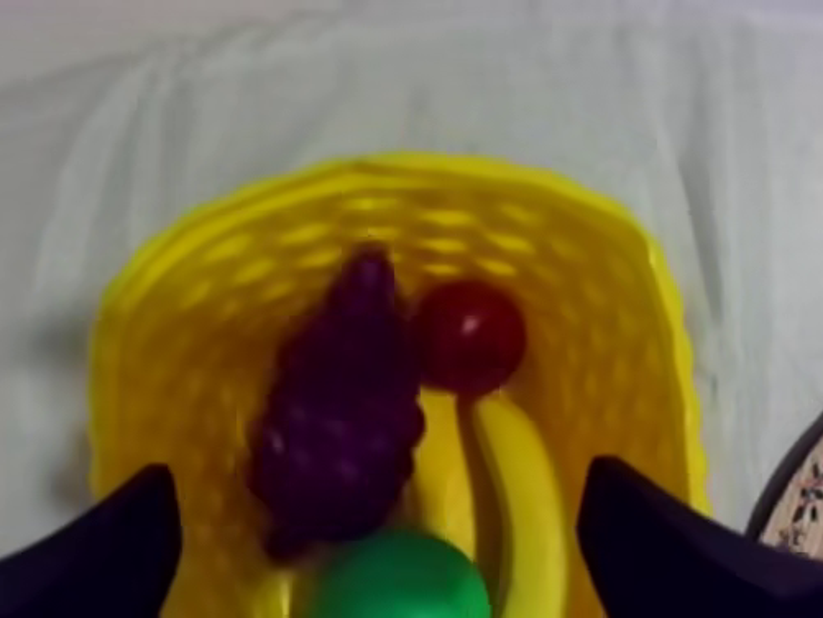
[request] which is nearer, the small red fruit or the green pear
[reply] The green pear
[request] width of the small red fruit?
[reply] 0.046m
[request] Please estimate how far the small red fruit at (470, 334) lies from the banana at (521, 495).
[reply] 0.072m
